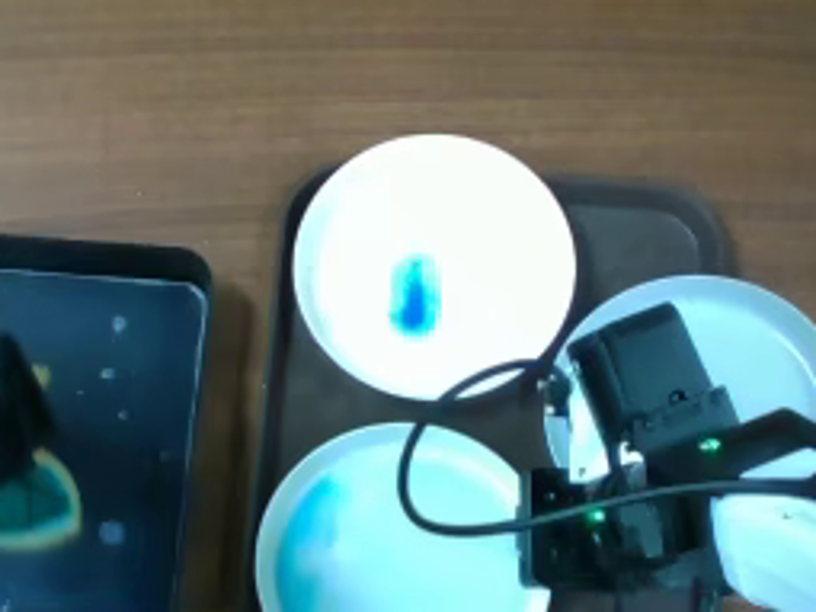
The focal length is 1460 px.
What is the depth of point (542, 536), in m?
0.812
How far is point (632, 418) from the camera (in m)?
0.730
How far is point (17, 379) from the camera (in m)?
0.769
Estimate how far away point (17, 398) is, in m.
0.768
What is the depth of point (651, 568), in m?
0.782
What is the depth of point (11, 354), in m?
0.770
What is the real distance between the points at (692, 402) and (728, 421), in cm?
2.0
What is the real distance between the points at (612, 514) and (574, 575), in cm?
5.4
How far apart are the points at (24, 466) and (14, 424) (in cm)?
2.8
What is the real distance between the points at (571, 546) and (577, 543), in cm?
0.4
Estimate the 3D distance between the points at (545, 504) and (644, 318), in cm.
14.0
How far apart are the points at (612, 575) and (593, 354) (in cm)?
14.0
